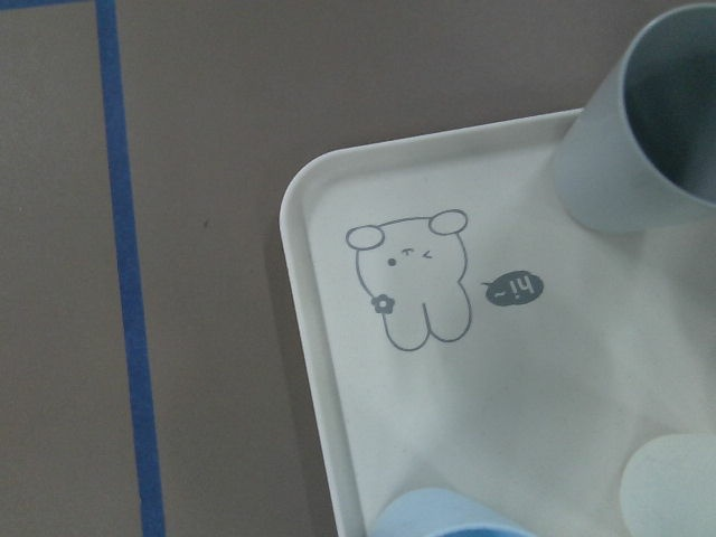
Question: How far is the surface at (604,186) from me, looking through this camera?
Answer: About 20.7 cm

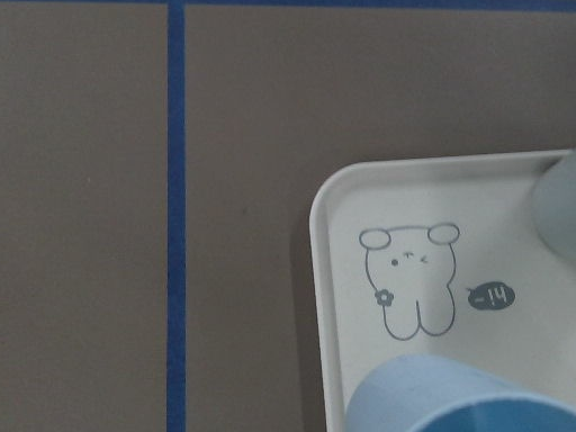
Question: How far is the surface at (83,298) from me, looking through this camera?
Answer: About 29.0 cm

